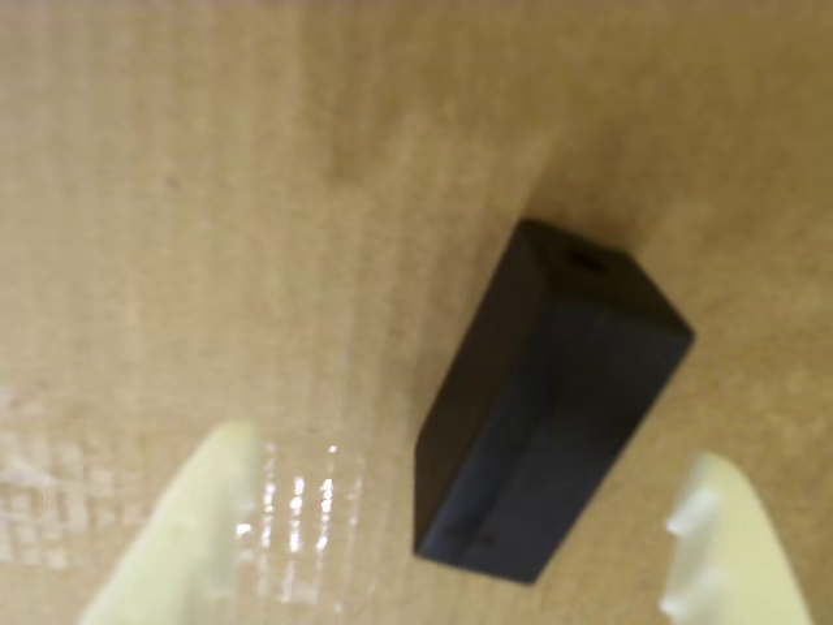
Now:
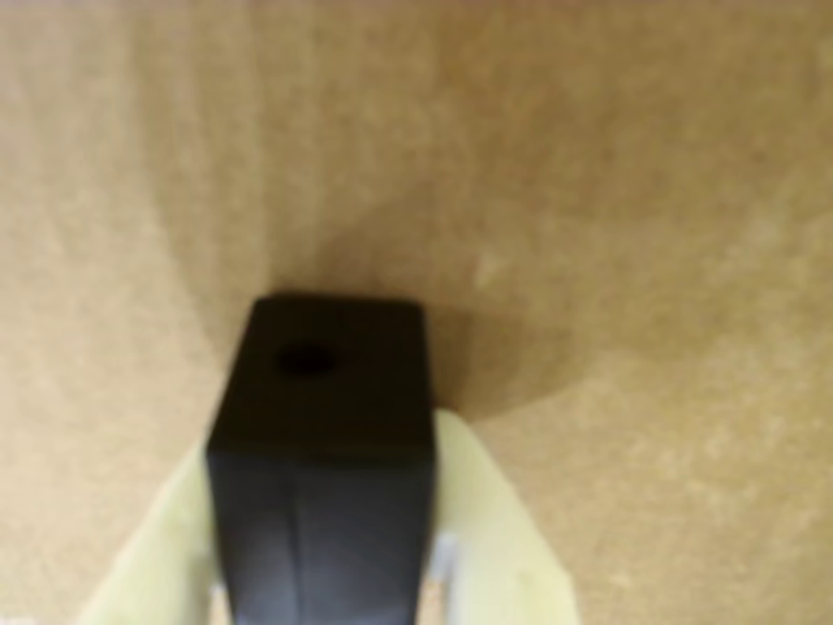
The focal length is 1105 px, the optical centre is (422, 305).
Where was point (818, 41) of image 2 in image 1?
out of view
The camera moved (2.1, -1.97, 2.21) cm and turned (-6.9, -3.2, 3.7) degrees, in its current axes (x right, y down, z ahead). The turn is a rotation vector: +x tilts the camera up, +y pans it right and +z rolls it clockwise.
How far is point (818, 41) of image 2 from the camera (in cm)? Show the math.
Same point in image 1: out of view, so can't triangulate
Depth by eye ~ 7.0 cm
